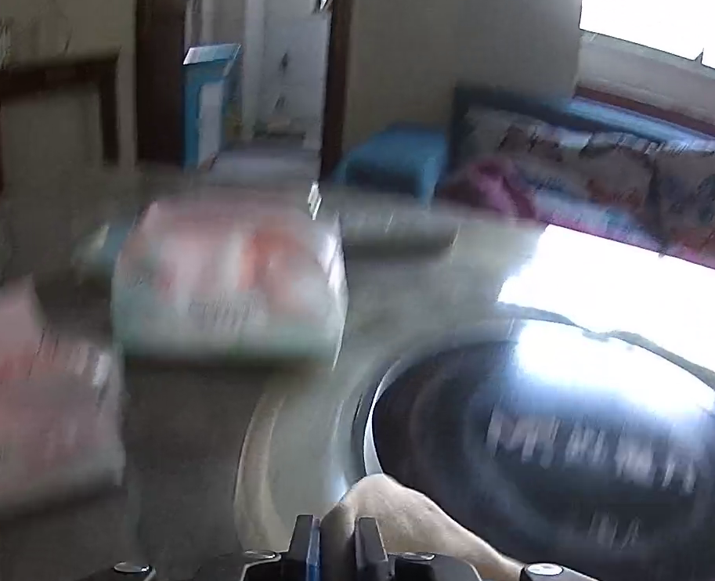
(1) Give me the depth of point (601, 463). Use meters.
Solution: about 0.256 m
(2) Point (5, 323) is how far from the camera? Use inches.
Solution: about 7.0 in
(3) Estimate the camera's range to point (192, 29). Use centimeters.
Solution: about 338.2 cm
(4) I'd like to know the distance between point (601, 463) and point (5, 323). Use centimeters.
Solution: about 26.5 cm
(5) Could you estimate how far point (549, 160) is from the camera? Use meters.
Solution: about 1.652 m
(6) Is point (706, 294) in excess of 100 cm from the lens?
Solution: no
